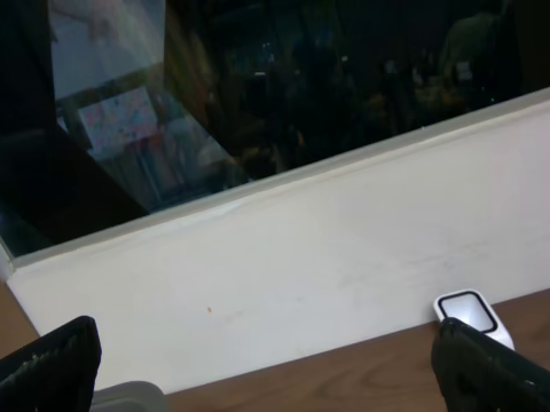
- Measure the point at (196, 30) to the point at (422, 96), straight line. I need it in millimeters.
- 402 millimeters
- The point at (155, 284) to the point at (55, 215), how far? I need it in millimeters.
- Approximately 230 millimeters.
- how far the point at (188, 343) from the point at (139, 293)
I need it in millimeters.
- 147 millimeters
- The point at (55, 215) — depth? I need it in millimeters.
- It's roughly 690 millimeters from the lens.
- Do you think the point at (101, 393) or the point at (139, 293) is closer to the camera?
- The point at (101, 393).
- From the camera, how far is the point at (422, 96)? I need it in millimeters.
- The camera is 658 millimeters from the point at (422, 96).
